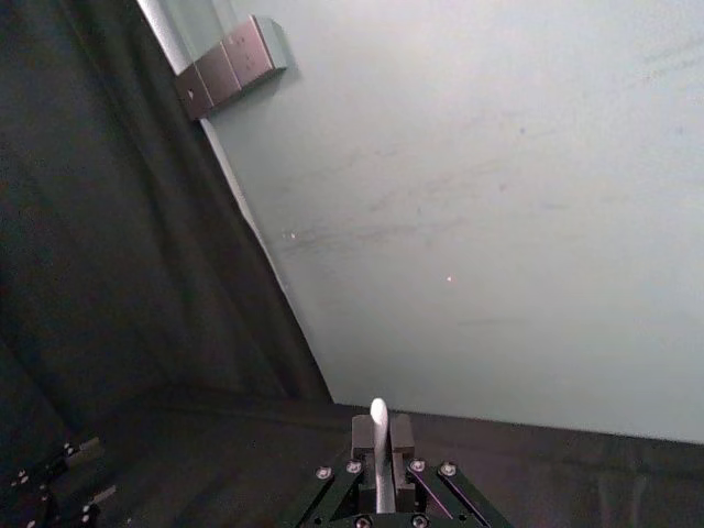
Question: the spot at 267,384 vs the spot at 646,367, which is further away
Answer: The spot at 267,384

Question: Does the gap between the lens and the spot at 406,284 exceed 1700 mm?
Answer: No

Question: How much distance separates the camera from the spot at 298,113?
Answer: 786 mm

Question: For the spot at 628,476 and the spot at 107,25, which is farther from the camera?
Answer: The spot at 107,25

Question: Kindly provide the distance between the spot at 646,367 and the spot at 406,284.
Answer: 401 mm

Question: Does the spot at 222,287 lie beyond 600 mm of the camera?
Answer: Yes

